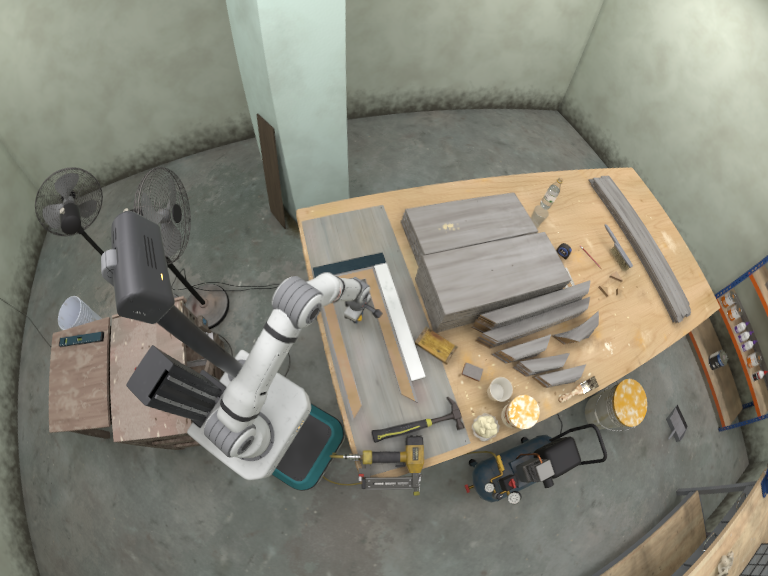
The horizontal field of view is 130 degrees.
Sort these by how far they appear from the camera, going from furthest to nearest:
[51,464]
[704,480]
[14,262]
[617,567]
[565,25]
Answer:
[565,25], [14,262], [704,480], [51,464], [617,567]

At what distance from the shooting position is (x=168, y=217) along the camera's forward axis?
4.252ft

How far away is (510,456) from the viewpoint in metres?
1.55

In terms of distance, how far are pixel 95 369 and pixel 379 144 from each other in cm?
290.1

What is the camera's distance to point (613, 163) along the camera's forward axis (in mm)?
3098

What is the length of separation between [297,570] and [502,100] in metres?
4.72

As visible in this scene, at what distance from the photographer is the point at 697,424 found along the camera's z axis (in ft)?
6.07

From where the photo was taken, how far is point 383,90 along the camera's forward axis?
2.97 m

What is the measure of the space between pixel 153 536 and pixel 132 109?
133.75 inches

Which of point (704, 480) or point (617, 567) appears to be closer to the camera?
point (617, 567)

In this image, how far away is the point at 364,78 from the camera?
9.162 ft

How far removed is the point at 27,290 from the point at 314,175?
3170mm

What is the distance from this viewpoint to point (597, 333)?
134.6 cm

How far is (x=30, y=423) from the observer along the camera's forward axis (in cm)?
152.2

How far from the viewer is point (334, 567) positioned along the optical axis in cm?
144.8

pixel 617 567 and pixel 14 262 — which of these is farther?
pixel 14 262

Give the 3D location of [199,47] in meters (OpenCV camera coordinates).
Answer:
(-1.510, -1.968, 1.980)

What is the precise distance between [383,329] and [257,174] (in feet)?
7.17

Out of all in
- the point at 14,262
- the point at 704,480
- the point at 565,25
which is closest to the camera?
the point at 704,480

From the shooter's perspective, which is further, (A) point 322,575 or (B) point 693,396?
(B) point 693,396

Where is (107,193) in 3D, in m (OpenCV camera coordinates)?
(-2.926, -1.000, 2.636)

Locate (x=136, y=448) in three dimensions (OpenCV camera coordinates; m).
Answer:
(-1.639, 1.063, 1.638)

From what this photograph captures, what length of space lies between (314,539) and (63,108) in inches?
155.84
